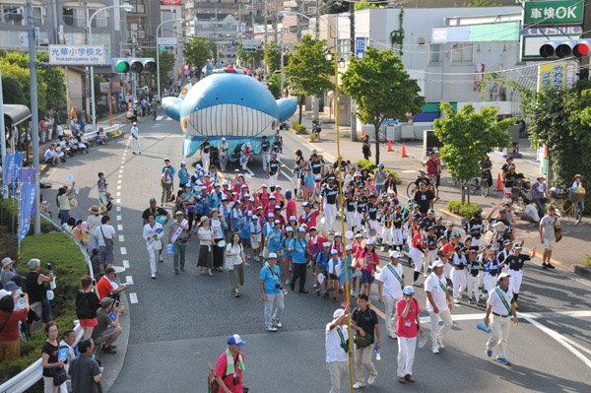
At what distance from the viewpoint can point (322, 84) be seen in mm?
49156

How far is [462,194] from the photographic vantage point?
1003 inches

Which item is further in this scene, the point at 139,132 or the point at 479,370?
the point at 139,132

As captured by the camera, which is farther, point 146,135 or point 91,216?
point 146,135

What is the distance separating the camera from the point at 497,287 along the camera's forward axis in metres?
13.2

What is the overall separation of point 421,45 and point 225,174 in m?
19.0

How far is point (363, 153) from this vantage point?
34.4 m

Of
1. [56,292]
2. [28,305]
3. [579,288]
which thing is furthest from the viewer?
[579,288]

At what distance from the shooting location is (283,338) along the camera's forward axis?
14.4 metres

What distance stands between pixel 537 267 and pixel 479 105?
959 inches

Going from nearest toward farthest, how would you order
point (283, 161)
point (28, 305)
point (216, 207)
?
1. point (28, 305)
2. point (216, 207)
3. point (283, 161)

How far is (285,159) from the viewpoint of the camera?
121 ft

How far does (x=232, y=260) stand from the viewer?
16.4 meters

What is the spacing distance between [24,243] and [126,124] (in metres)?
36.5

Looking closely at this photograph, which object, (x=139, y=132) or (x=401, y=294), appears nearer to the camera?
(x=401, y=294)

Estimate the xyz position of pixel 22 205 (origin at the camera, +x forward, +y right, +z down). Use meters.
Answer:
(18.17, -6.41, 0.21)

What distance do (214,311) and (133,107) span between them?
45.6 metres

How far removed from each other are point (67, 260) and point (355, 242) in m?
6.13

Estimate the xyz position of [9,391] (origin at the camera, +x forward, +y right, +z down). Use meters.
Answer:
(10.25, -3.79, 2.58)

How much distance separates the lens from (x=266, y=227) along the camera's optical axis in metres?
18.7

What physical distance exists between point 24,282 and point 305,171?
13442 millimetres

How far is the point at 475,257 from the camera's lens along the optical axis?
16.4 metres

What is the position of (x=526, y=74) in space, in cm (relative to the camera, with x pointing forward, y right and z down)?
(4266, 1272, -672)
